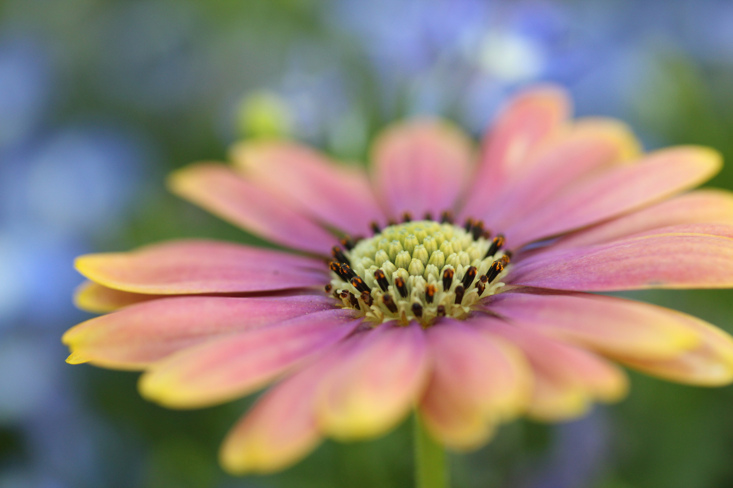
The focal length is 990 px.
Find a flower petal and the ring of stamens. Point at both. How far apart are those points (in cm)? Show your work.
Flower petal: pixel (178, 326), depth ≈ 7.4 cm
Ring of stamens: pixel (418, 270), depth ≈ 9.0 cm
Offset in the image plane ≈ 1.9 cm
Depth offset = 9.0 - 7.4 = 1.6 cm
Total distance = √(offset in the image plane² + depth offset²) = √(1.9² + 1.6²) = 2.5 cm
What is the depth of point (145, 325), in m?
0.073
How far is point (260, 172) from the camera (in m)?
0.103
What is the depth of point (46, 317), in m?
0.119
